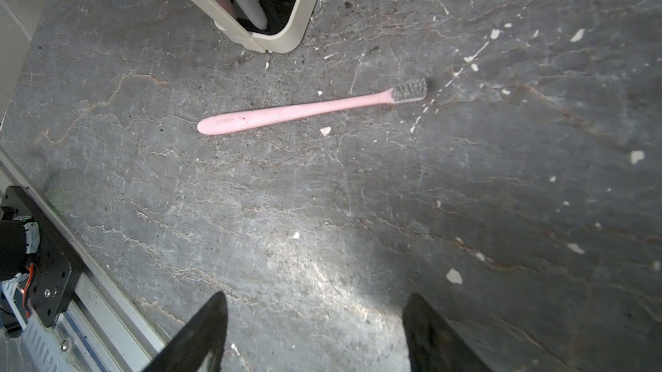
the pink toothbrush seen at (x=304, y=111) vs the cream-white toothbrush holder seen at (x=300, y=23) gripper proximity ... The pink toothbrush.
